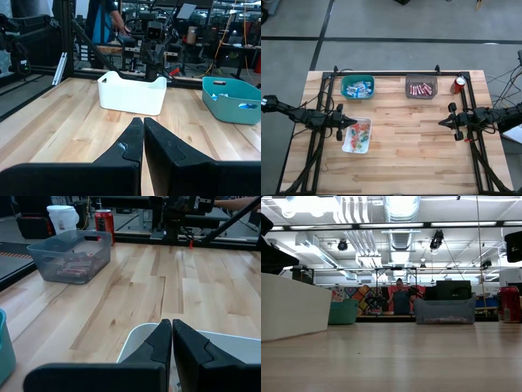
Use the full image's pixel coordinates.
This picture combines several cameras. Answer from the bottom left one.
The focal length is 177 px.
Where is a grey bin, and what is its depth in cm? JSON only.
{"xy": [51, 272], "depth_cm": 41.5}
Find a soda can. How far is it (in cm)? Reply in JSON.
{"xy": [105, 224], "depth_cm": 63.1}
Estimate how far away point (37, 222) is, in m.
3.401
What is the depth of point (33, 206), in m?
3.589
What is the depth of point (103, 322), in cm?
31.7
